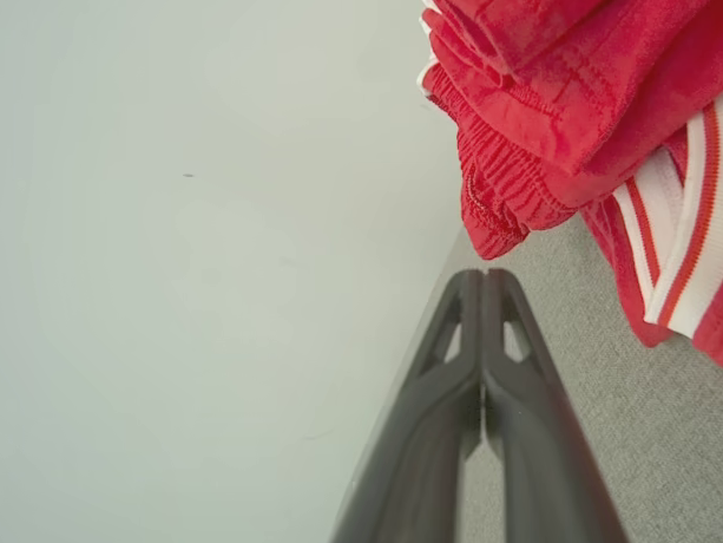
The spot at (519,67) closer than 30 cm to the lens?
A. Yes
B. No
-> A
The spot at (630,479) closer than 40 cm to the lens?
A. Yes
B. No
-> A
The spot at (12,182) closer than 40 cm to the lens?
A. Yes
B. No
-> B
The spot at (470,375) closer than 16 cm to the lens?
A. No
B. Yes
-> B
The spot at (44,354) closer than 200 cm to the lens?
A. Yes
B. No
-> A
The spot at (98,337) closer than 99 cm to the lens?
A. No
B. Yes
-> B
